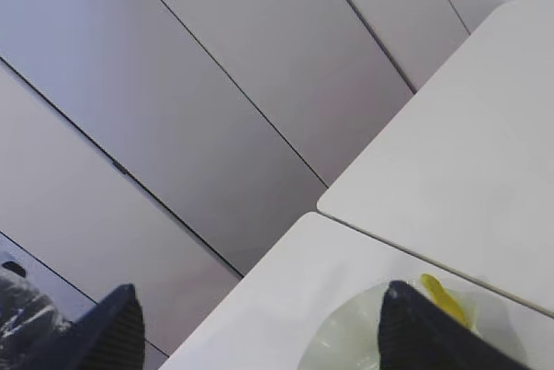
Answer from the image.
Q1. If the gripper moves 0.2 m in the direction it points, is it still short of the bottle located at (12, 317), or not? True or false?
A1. false

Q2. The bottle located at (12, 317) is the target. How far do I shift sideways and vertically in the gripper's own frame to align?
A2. left: 0.130 m, then down: 0.084 m

